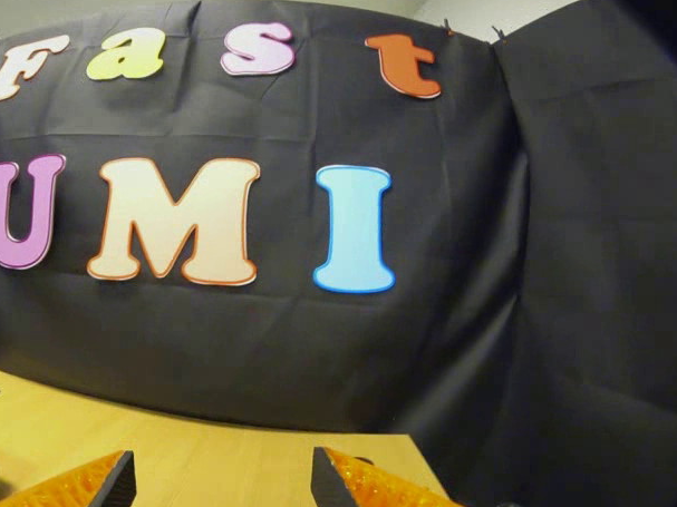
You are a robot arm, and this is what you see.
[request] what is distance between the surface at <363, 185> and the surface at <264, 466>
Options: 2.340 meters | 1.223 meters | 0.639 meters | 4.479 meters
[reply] 0.639 meters
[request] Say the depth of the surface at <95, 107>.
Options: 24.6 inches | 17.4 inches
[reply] 24.6 inches
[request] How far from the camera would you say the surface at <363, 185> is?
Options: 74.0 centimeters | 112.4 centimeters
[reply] 74.0 centimeters
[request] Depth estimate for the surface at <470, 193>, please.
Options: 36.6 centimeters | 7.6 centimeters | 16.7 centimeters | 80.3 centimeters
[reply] 80.3 centimeters
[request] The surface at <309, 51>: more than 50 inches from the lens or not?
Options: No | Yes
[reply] No
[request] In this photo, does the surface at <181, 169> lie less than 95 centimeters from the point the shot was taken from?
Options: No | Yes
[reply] Yes
